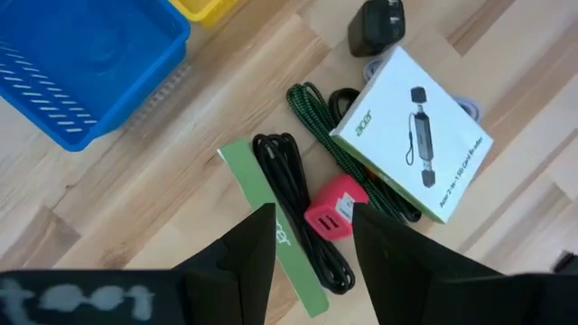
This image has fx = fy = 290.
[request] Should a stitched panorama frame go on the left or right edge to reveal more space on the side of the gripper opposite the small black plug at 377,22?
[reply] left
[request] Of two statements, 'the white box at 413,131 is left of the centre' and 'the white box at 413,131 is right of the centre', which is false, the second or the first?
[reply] the first
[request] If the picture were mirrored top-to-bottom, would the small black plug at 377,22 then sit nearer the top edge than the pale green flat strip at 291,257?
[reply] no
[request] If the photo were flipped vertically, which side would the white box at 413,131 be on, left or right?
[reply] right
